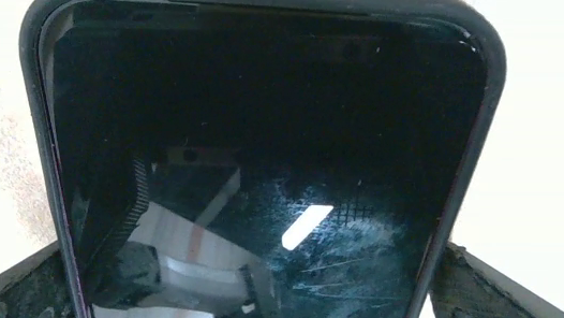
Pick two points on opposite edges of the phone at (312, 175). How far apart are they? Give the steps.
Real size ≈ 7.4 cm
Edges: (45, 175), (470, 175)
Size in pixels = 470 − 45 = 425 px
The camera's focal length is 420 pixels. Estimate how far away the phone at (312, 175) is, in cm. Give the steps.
Depth = focal length × real size ÷ size in pixels = 420 × 7.4 ÷ 425 = 7.3 cm
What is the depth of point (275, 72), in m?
0.065
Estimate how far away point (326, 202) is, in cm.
7.4
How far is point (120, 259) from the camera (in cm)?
8.1
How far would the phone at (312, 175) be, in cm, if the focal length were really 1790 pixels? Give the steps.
Depth = focal length × real size ÷ size in pixels = 1790 × 7.4 ÷ 425 = 31.2 cm
